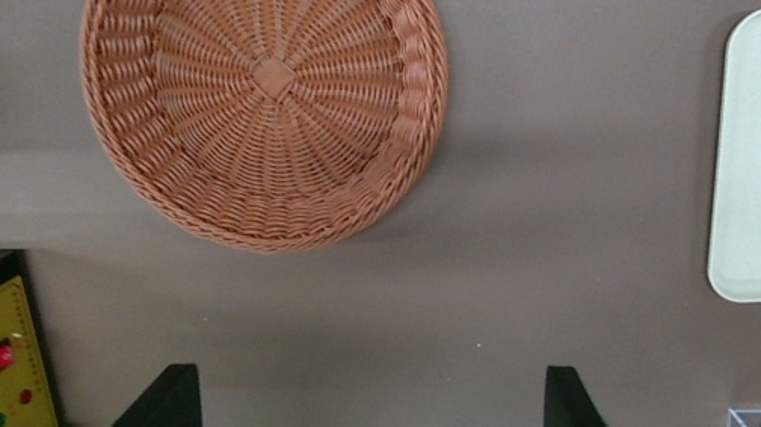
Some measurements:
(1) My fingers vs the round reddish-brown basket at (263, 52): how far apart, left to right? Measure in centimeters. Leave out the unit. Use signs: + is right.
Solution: -12.0
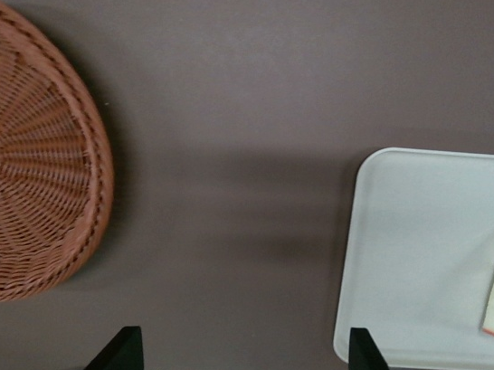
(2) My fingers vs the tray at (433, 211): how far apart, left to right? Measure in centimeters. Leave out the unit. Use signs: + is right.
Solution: 18.5
